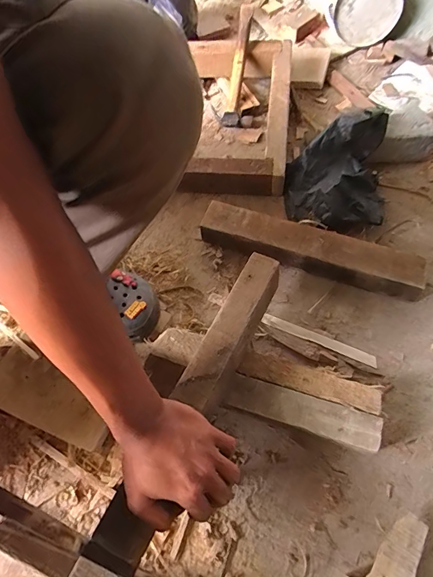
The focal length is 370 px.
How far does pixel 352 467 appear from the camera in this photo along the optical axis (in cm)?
49.4

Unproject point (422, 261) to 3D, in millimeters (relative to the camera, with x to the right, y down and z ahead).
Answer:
(334, -44, 599)

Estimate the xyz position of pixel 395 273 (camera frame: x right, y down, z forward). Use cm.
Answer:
(28.3, -2.4, 58.4)

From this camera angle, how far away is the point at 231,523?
18.65 inches

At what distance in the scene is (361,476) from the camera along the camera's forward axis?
489 mm

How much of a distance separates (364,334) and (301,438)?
189 mm

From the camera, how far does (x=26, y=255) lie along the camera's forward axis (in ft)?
0.735

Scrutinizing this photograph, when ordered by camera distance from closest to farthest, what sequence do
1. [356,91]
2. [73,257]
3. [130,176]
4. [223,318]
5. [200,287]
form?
[73,257]
[130,176]
[223,318]
[200,287]
[356,91]

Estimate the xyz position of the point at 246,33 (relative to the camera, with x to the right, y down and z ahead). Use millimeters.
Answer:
(63, -536, 766)

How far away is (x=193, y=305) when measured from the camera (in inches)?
24.50

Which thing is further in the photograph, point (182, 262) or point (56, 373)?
point (182, 262)

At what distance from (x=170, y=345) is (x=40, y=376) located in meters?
0.202

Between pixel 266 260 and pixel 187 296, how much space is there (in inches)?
6.90

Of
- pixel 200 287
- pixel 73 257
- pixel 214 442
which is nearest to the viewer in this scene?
pixel 73 257

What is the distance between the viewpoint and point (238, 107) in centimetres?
80.5

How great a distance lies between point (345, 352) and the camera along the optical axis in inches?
22.41

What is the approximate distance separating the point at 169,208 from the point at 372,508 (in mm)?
583

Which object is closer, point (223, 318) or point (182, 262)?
point (223, 318)

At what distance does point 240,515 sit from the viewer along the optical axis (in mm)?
477

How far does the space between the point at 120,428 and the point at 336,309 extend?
39.3 cm

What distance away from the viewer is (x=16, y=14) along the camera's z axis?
0.693ft

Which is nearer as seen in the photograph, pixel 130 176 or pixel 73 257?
pixel 73 257

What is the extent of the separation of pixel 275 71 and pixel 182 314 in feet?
1.842
